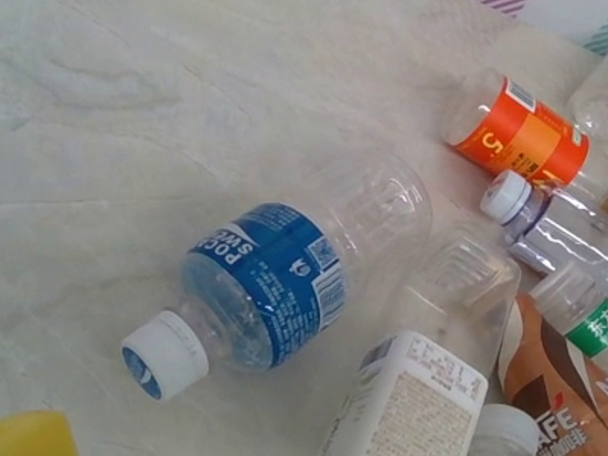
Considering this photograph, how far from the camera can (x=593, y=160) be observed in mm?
384

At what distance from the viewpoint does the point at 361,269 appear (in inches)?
13.33

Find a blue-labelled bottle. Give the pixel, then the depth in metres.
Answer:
(264, 275), 0.242 metres

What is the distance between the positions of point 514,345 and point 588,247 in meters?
0.093

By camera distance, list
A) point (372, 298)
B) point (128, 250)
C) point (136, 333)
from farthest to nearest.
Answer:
point (372, 298) → point (128, 250) → point (136, 333)

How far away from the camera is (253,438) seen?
10.69 inches

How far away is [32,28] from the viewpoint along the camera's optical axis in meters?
0.349

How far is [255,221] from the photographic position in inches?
10.31

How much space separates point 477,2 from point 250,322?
0.431 metres

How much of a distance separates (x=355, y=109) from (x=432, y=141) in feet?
0.196

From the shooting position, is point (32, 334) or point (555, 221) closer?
point (32, 334)

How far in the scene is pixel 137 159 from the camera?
328 mm

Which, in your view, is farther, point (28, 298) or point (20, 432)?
point (28, 298)

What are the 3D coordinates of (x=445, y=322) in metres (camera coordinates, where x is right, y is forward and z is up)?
(0.082, 0.340, -0.054)

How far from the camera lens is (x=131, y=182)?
31.9 cm

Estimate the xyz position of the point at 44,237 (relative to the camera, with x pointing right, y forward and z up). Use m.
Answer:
(-0.118, 0.288, -0.004)

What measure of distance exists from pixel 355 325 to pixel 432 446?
104mm

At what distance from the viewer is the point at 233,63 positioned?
39.0 cm
